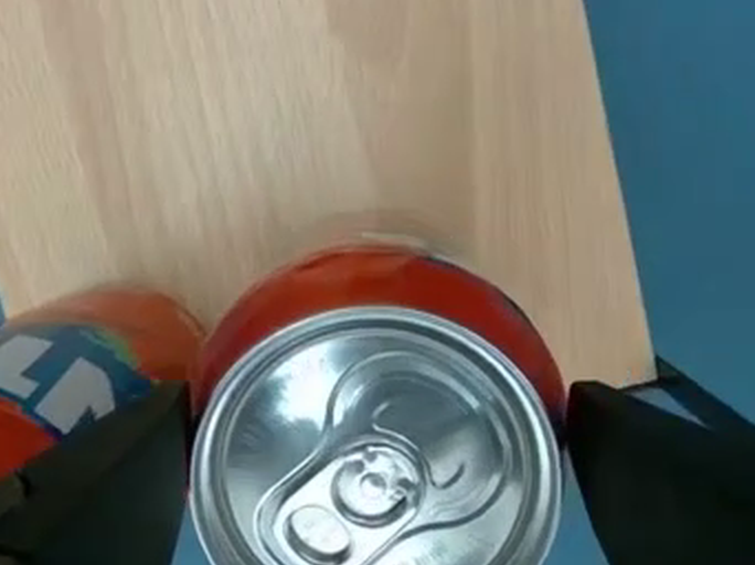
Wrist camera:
sideways + vertical offset from gripper axis to the orange can near column 374, row 464
Answer: left: 1mm and down: 6mm
